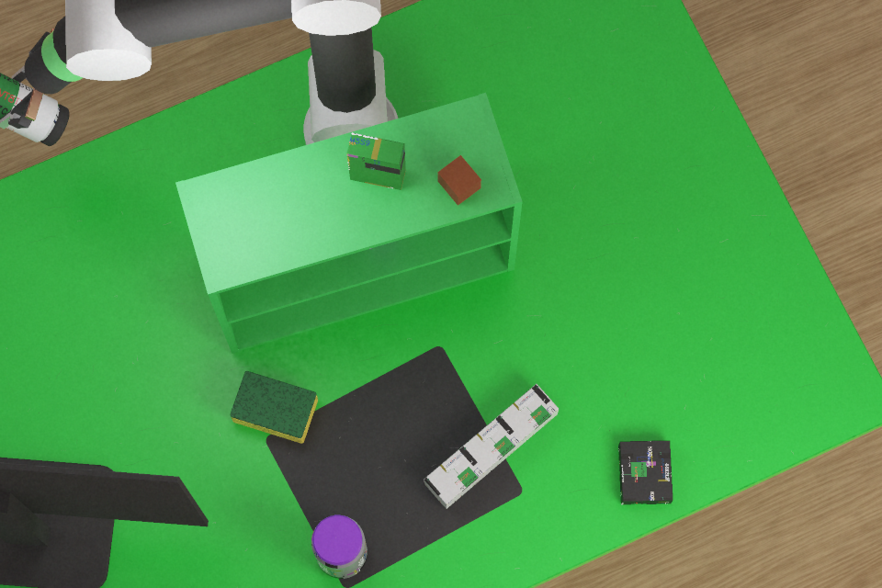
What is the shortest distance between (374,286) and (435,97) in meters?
0.29

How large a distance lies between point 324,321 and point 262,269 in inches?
11.83

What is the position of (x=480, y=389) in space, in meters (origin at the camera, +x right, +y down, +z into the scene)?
(0.053, 0.130, 2.841)

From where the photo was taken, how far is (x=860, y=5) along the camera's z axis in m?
3.95

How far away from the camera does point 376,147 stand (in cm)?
250.7

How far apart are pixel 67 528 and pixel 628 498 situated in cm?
75.0

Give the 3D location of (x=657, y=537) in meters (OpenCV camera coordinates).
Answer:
(0.382, 0.429, 3.677)

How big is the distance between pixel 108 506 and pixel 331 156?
0.52 m

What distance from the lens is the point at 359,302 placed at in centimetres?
286.3

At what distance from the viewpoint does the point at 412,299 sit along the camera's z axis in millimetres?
2871

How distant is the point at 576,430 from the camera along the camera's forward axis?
2825mm

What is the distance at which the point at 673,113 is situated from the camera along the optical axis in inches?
116.05

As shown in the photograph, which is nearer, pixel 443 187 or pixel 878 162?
pixel 443 187

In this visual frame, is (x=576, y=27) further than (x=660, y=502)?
Yes

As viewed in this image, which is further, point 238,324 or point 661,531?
point 661,531

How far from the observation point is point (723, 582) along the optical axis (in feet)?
11.99

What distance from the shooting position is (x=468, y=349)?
285.6 cm
